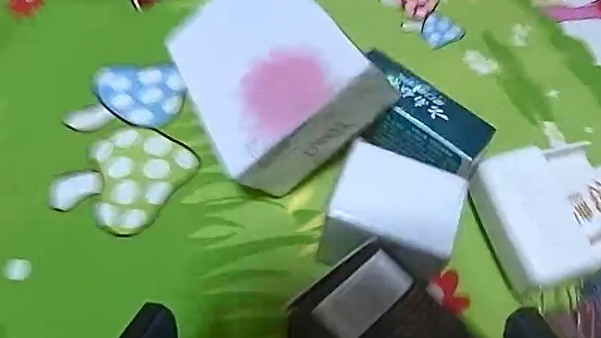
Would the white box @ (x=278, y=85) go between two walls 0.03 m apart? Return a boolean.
False
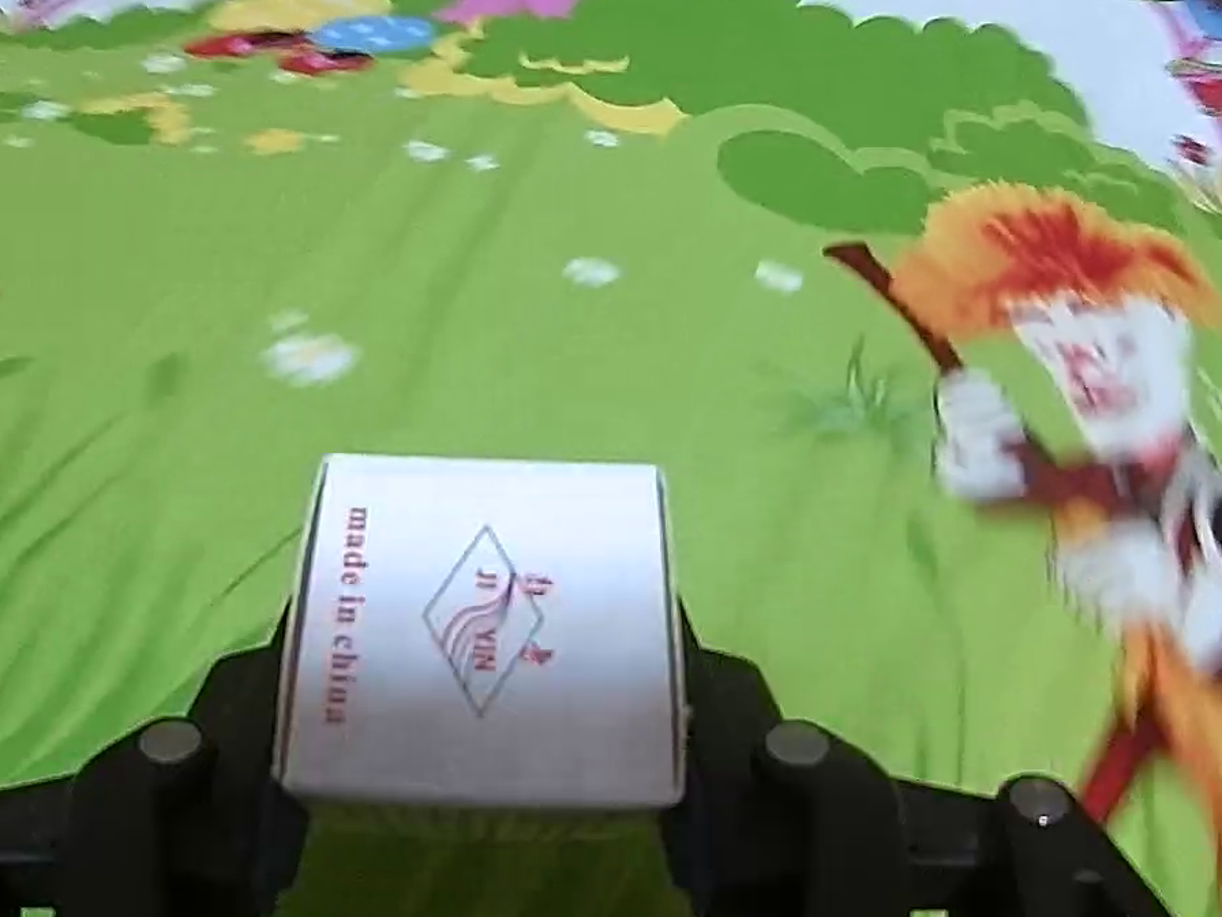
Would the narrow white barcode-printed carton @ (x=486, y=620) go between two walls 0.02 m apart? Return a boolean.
False
